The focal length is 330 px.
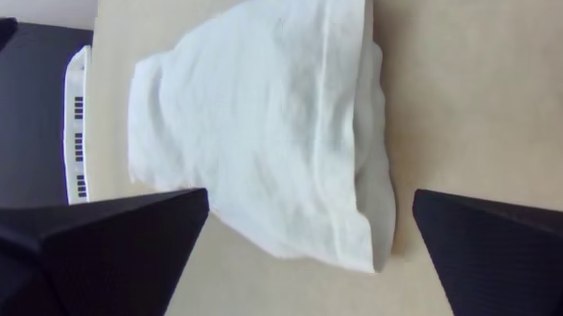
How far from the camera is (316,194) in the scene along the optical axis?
19.8 cm

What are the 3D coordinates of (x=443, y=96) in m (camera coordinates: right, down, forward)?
(0.092, -0.034, 0.170)

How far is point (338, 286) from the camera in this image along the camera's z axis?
235mm

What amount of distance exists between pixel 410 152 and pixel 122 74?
493mm

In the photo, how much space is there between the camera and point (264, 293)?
29.5cm

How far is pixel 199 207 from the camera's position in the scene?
0.342ft

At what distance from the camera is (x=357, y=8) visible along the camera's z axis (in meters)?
0.165

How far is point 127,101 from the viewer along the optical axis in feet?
1.602

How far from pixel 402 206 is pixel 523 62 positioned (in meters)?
0.113

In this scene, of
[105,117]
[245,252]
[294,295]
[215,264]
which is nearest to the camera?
[294,295]

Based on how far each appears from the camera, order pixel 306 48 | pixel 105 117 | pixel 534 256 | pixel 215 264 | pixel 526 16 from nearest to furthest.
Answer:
pixel 534 256 < pixel 526 16 < pixel 306 48 < pixel 215 264 < pixel 105 117

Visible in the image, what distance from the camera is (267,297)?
0.293 m

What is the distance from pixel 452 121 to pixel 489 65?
39mm

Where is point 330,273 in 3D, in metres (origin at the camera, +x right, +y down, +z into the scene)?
(0.035, 0.089, 0.239)

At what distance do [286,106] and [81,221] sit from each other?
6.01 inches

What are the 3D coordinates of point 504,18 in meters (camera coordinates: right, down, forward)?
(0.121, -0.073, 0.138)

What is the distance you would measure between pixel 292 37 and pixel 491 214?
0.160 meters

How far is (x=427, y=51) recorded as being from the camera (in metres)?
0.173

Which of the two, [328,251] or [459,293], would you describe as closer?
[459,293]

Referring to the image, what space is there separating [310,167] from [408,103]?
7.0 cm

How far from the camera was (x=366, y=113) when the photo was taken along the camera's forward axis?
0.180 metres

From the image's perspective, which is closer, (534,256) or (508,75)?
(534,256)
